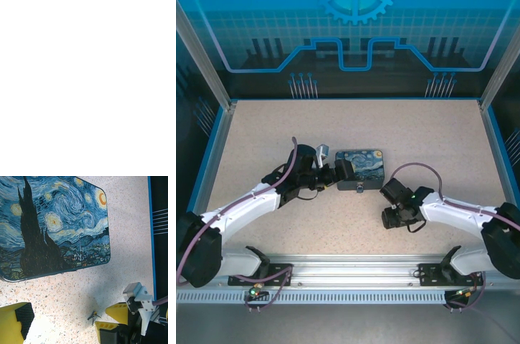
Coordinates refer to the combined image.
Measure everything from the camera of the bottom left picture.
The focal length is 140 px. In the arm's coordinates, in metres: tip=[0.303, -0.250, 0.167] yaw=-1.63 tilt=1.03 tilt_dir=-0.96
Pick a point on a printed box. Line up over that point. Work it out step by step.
Printed box: at (52, 225)
Spot straight below the gripper: (12, 289)
Offset right in the picture ~ 0.011 m
Offset up in the picture ~ 0.080 m
Picture right, in the arm's axes = (cos(yaw), sin(yaw)) = (cos(-1.63), sin(-1.63)) = (-0.059, -0.998)
Picture up, in the arm's axes = (-sin(yaw), cos(yaw)) = (0.998, -0.059)
Move = offset right * picture right + offset up * picture up = 0.011 * (-0.059, -0.998) + 0.080 * (0.998, -0.059) = (0.079, -0.016) m
New position = tip + move = (0.303, -0.250) + (0.079, -0.016) = (0.382, -0.266) m
Length of the move = sqrt(0.079**2 + (-0.016)**2) = 0.081 m
Lined up before moving (within 0.02 m)? 0.081 >= 0.02, so no
